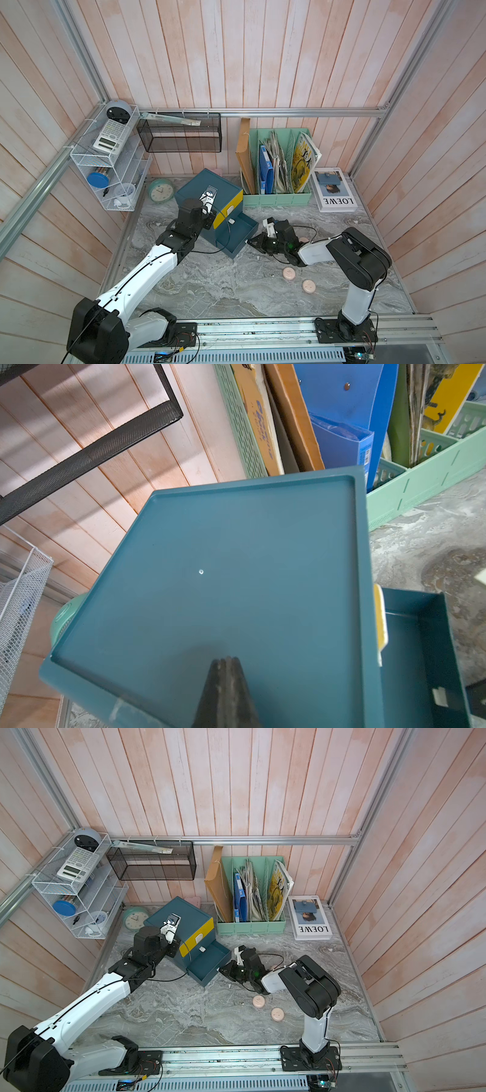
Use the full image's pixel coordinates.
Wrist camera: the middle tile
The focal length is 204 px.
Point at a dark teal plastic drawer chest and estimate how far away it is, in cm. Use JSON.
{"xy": [222, 569], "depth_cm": 13.8}
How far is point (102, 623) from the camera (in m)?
0.149
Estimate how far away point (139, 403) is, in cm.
35.7
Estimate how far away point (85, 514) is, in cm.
44.0
